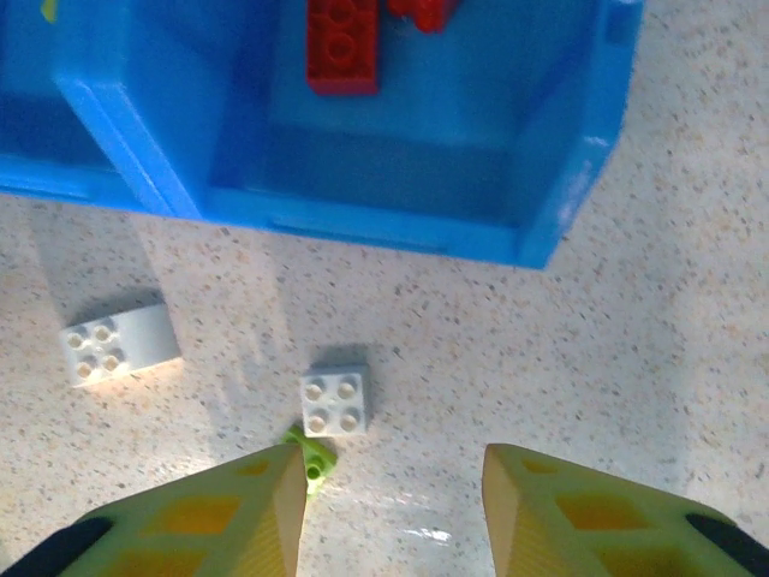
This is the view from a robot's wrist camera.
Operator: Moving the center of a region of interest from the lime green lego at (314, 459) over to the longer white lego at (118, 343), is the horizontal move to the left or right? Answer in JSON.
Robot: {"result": "left"}
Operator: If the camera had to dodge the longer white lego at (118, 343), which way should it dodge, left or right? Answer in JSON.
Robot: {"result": "right"}
